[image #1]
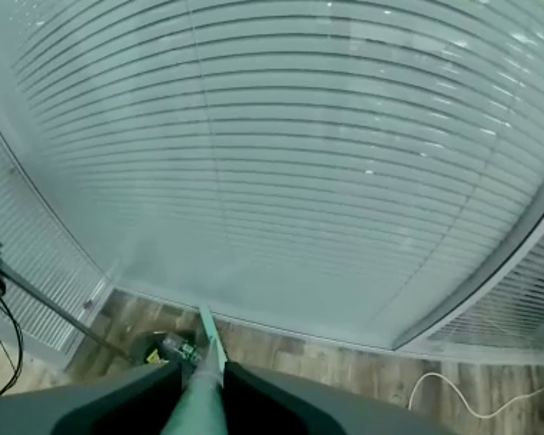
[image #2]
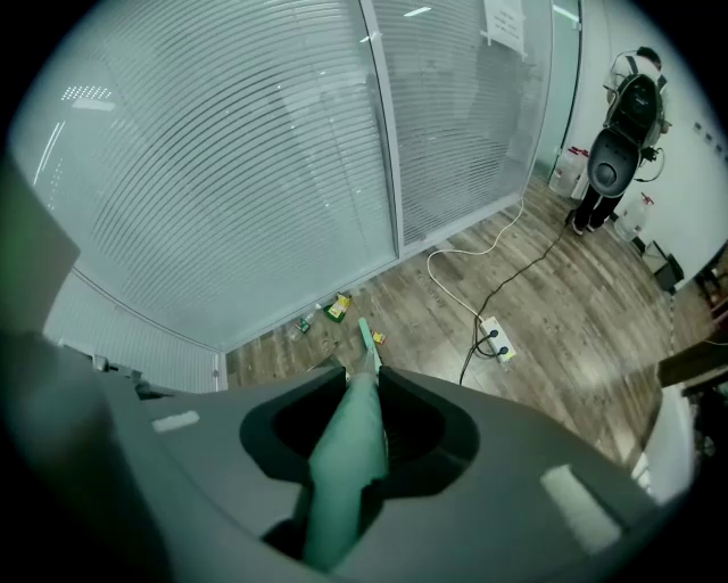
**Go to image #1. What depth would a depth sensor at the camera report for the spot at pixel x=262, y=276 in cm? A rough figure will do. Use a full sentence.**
The spot at pixel x=262, y=276 has a depth from the camera of 59 centimetres.

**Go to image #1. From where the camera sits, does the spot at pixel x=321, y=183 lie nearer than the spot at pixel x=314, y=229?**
Yes

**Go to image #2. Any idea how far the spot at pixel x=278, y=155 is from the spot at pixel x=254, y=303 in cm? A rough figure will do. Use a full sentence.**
A straight line from the spot at pixel x=278, y=155 to the spot at pixel x=254, y=303 would be 65 centimetres long.

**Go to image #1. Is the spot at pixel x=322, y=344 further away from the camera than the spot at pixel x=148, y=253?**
Yes

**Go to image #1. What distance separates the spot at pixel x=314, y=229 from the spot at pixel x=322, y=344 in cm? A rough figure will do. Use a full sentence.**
Taking depth into account, the spot at pixel x=314, y=229 and the spot at pixel x=322, y=344 are 53 centimetres apart.

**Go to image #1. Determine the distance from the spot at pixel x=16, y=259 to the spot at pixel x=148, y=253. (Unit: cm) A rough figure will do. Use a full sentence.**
The spot at pixel x=16, y=259 and the spot at pixel x=148, y=253 are 46 centimetres apart.

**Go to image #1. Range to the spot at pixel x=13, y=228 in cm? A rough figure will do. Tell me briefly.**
The spot at pixel x=13, y=228 sits 37 centimetres from the camera.

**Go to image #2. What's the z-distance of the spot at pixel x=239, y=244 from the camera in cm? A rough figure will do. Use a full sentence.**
The spot at pixel x=239, y=244 has a depth from the camera of 53 centimetres.

